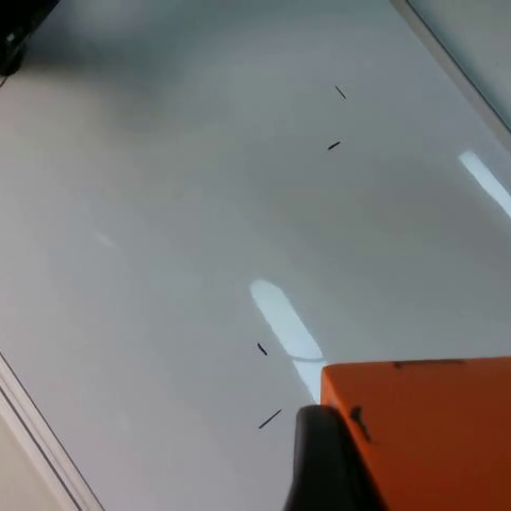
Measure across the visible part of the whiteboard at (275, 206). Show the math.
Real size: about 36.0 cm
Edge pixels: (19, 378), (455, 87)
Size in the image = sqrt((455 - 19)^2 + (378 - 87)^2) = 524 px
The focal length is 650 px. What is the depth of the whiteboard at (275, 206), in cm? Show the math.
Depth = focal length * real size / size in the image = 650 * 36.0 / 524 = 44.7 cm
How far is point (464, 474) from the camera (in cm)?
9.8
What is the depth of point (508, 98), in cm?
49.7
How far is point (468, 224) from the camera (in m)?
0.454
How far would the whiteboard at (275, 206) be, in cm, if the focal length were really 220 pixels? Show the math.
Depth = focal length * real size / size in the image = 220 * 36.0 / 524 = 15.1 cm
